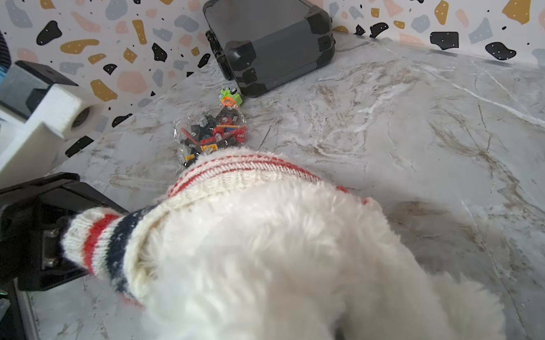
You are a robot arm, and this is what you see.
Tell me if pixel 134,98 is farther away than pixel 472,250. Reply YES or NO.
YES
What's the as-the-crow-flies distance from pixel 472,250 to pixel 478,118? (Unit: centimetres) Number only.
20.3
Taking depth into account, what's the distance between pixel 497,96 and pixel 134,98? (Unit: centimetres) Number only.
76.1
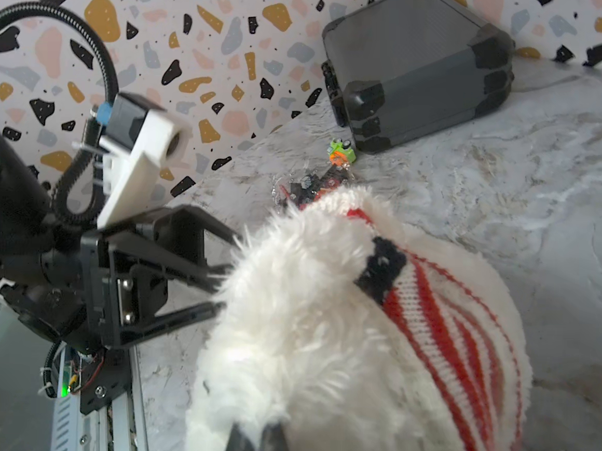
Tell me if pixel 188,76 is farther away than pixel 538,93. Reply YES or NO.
YES
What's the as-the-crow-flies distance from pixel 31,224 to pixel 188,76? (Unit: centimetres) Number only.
52.6
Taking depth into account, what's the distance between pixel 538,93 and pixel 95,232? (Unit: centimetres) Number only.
58.8
